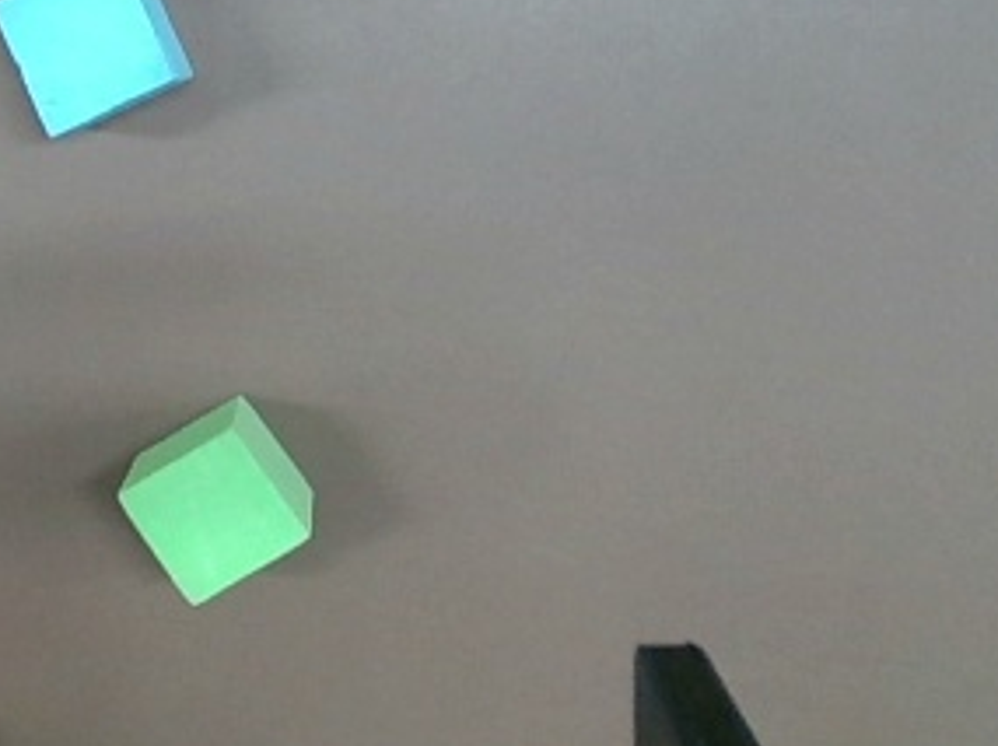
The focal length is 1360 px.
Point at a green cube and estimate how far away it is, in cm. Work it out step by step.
Pixel: (222, 499)
Edge pixels: (144, 546), (288, 459)
Size in the image = √((288 - 144)² + (546 - 459)²) = 168 px
Actual size ≈ 7.2 cm
Distance = focal length · actual size / size in the image = 1360 · 7.2 / 168 = 58.3 cm
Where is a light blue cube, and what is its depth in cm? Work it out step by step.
Pixel: (85, 40)
Edge pixels: (20, 74), (163, 7)
Size in the image = √((163 - 20)² + (74 - 7)²) = 158 px
Actual size ≈ 6.5 cm
Distance = focal length · actual size / size in the image = 1360 · 6.5 / 158 = 55.9 cm
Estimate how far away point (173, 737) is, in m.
0.651
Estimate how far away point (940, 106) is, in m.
0.610
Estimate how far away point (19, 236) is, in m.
0.627
